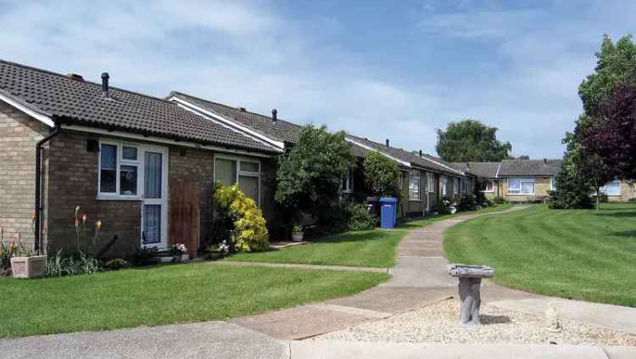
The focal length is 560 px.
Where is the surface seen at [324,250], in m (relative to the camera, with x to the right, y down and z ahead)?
(0.17, 1.94, 15.36)

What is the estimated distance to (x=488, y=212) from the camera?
1465 inches

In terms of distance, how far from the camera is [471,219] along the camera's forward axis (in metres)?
29.1

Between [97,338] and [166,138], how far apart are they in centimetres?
824

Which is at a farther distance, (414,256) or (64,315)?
(414,256)

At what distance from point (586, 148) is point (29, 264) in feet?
54.0

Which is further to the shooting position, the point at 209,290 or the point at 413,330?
the point at 209,290

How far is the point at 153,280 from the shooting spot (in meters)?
10.4

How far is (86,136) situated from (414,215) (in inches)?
880

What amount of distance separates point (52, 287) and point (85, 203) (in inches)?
112

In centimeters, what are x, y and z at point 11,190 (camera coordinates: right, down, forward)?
(-643, 23, 1184)

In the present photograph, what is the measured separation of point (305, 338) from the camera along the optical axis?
6.45m

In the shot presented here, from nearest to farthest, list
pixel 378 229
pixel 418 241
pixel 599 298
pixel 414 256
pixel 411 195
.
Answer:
pixel 599 298 < pixel 414 256 < pixel 418 241 < pixel 378 229 < pixel 411 195

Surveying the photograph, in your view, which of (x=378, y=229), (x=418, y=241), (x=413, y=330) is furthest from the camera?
(x=378, y=229)

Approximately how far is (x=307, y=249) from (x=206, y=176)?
11.5 feet

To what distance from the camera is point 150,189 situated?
13.9m

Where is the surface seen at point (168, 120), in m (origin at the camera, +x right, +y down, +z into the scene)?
(-4.22, -1.67, 15.91)

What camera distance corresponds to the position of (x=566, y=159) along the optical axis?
36.2 metres

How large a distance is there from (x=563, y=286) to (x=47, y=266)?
962 cm

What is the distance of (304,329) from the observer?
6836mm

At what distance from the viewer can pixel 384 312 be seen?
7.91 metres

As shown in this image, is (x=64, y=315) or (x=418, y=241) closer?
(x=64, y=315)

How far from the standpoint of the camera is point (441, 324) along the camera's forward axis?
7.18 metres
